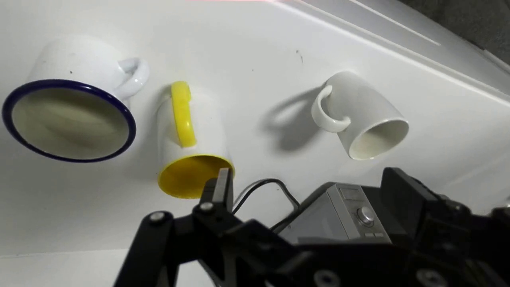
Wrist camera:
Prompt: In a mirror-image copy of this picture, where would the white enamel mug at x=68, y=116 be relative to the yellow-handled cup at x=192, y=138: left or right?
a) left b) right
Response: b)

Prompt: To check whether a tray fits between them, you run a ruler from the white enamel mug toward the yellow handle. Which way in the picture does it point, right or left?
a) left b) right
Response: b)

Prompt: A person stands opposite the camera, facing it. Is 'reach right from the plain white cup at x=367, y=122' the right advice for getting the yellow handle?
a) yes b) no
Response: a)

